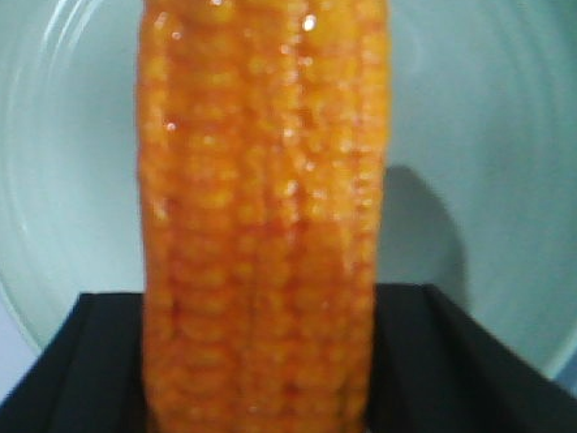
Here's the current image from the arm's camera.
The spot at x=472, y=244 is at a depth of 19 centimetres.
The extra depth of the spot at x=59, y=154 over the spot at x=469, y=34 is 4 centimetres.
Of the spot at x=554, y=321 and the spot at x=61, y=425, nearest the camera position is the spot at x=61, y=425.
